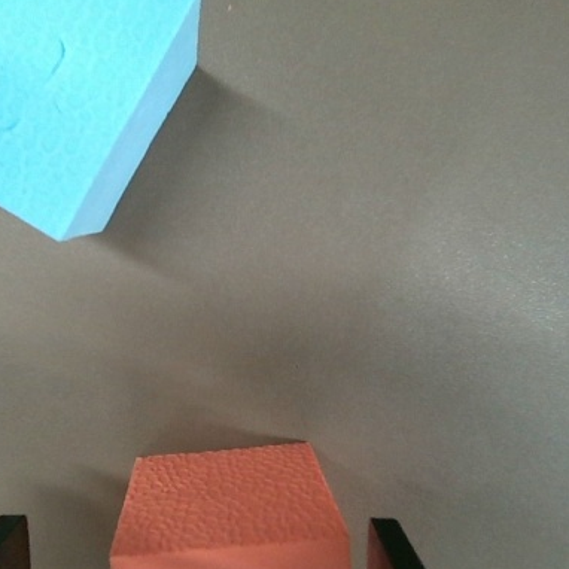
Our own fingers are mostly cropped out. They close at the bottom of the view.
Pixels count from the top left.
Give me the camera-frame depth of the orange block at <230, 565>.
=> 143 millimetres from the camera.
